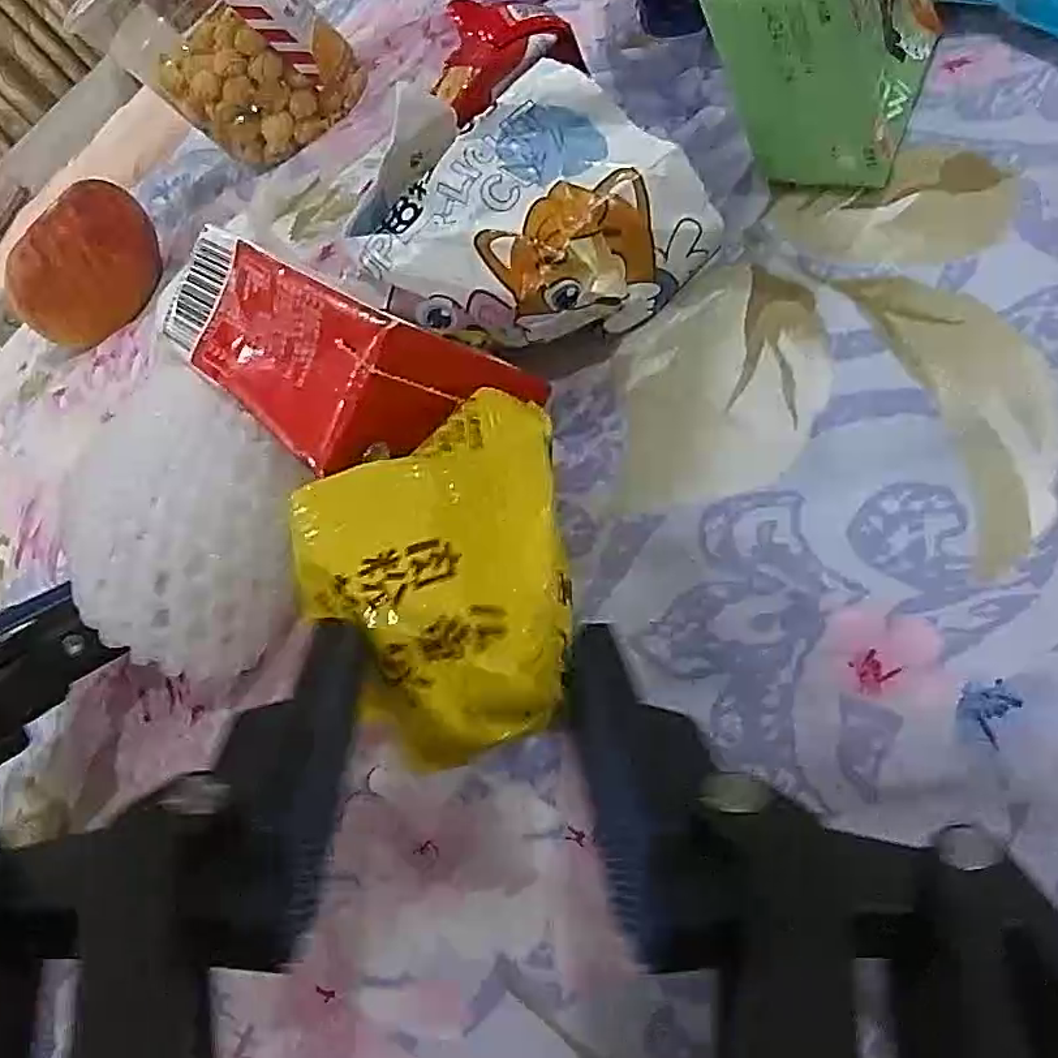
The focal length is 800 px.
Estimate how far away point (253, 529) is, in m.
0.16
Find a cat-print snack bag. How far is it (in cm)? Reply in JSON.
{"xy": [545, 220], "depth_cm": 15.5}
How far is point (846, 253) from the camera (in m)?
0.14
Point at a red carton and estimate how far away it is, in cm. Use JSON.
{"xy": [336, 364], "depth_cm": 14.5}
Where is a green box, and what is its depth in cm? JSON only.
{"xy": [818, 51], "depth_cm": 13.3}
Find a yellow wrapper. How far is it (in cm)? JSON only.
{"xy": [441, 572], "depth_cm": 11.3}
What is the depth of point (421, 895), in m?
0.12
